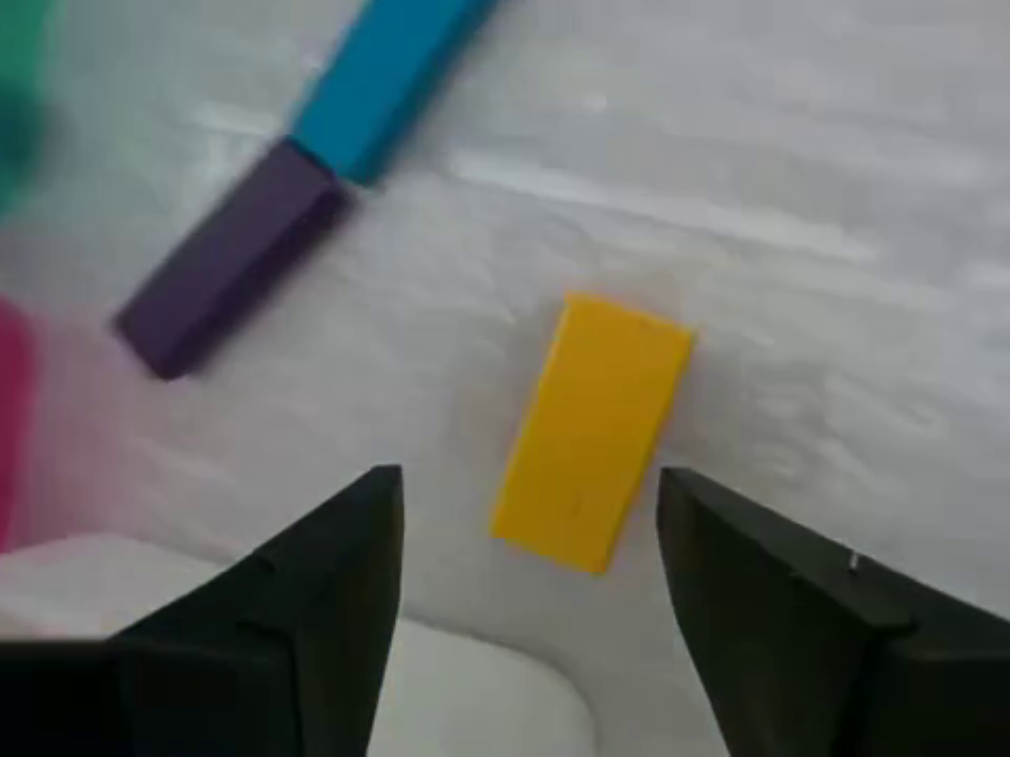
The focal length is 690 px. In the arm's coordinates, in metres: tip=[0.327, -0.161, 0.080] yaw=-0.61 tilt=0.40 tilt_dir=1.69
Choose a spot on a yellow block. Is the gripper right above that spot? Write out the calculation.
Yellow block: at (592, 430)
Where the gripper would land: (576, 444)
Gap right in the image ≈ 0.004 m
Gap up in the image ≈ 0.003 m
Image right, in the arm's axes = (cos(yaw), sin(yaw)) = (cos(-0.61), sin(-0.61)) = (0.820, -0.573)
Image up, in the arm's axes = (-sin(yaw), cos(yaw)) = (0.573, 0.820)
Move = gap right × image right + gap up × image up = 0.004 × (0.820, -0.573) + 0.003 × (0.573, 0.820) = (0.005, 0.000) m
Target = tip + move = (0.327, -0.161) + (0.005, 0.000) = (0.332, -0.161) m
Distance to move = √(0.005² + 0.000²) = 0.005 m
Lined up (within 0.02 m)? 0.005 < 0.02, so yes
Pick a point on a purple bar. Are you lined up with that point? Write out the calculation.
Purple bar: at (230, 259)
Where the gripper would land: (576, 444)
Gap right in the image ≈ -0.098 m
Gap up in the image ≈ 0.046 m
Image right, in the arm's axes = (cos(yaw), sin(yaw)) = (cos(-0.61), sin(-0.61)) = (0.820, -0.573)
Image up, in the arm's axes = (-sin(yaw), cos(yaw)) = (0.573, 0.820)
Move = gap right × image right + gap up × image up = -0.098 × (0.820, -0.573) + 0.046 × (0.573, 0.820) = (-0.054, 0.094) m
Target = tip + move = (0.327, -0.161) + (-0.054, 0.094) = (0.273, -0.067) m
Distance to move = √((-0.054)² + 0.094²) = 0.108 m
Lined up (within 0.02 m)? 0.108 ≥ 0.02, so no
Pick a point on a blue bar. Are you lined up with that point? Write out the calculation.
Blue bar: at (390, 87)
Where the gripper would land: (576, 444)
Gap right in the image ≈ -0.050 m
Gap up in the image ≈ 0.089 m
Image right, in the arm's axes = (cos(yaw), sin(yaw)) = (cos(-0.61), sin(-0.61)) = (0.820, -0.573)
Image up, in the arm's axes = (-sin(yaw), cos(yaw)) = (0.573, 0.820)
Move = gap right × image right + gap up × image up = -0.050 × (0.820, -0.573) + 0.089 × (0.573, 0.820) = (0.010, 0.102) m
Target = tip + move = (0.327, -0.161) + (0.010, 0.102) = (0.337, -0.059) m
Distance to move = √(0.010² + 0.102²) = 0.102 m
Lined up (within 0.02 m)? 0.102 ≥ 0.02, so no
